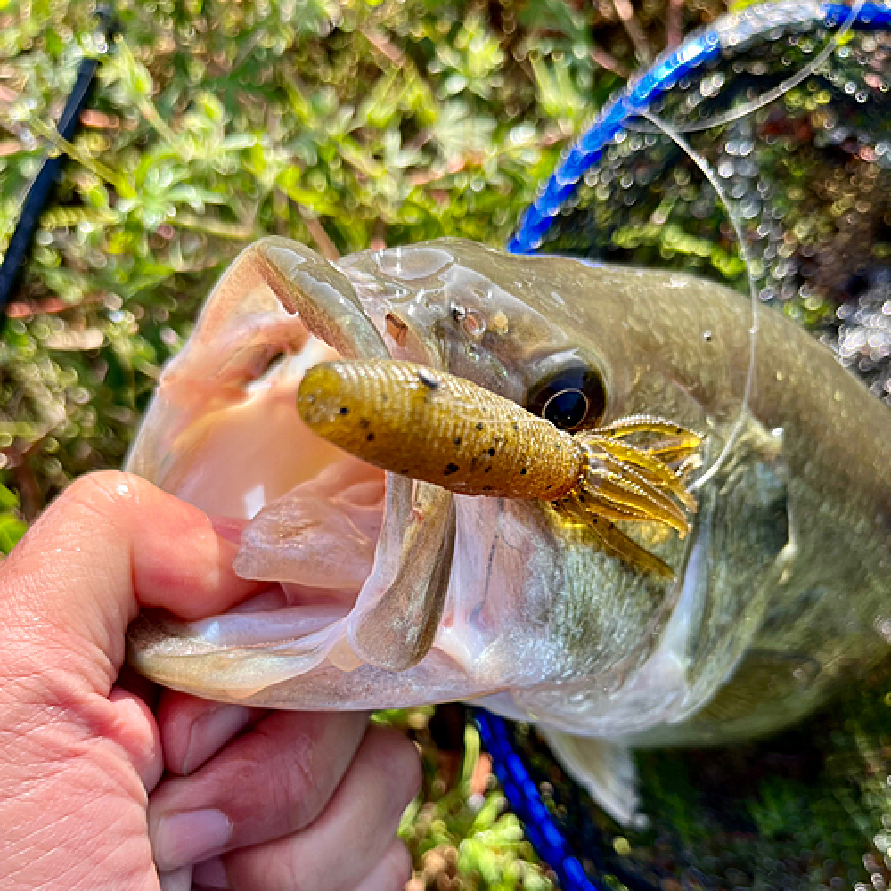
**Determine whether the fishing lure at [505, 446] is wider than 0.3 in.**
yes

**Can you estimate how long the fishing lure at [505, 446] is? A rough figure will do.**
3 in

